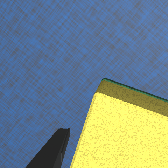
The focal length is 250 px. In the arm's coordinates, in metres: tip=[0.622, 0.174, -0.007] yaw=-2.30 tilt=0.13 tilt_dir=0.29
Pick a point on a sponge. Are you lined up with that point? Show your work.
Sponge: at (129, 129)
Going straight down, the gripper lands at: (123, 123)
Error right in the image ≈ 0.005 m
Error up in the image ≈ -0.004 m
Image right, in the arm's axes = (cos(yaw), sin(yaw)) = (cos(-2.30), sin(-2.30)) = (-0.666, -0.746)
Image up, in the arm's axes = (-sin(yaw), cos(yaw)) = (0.746, -0.666)
Move = error right × image right + error up × image up = 0.005 × (-0.666, -0.746) + (-0.004) × (0.746, -0.666) = (-0.006, -0.001) m
Target = tip + move = (0.622, 0.174) + (-0.006, -0.001) = (0.616, 0.173) m
Length of the move = √((-0.006)² + (-0.001)²) = 0.006 m
Lined up (within 0.02 m)? 0.006 < 0.02, so yes
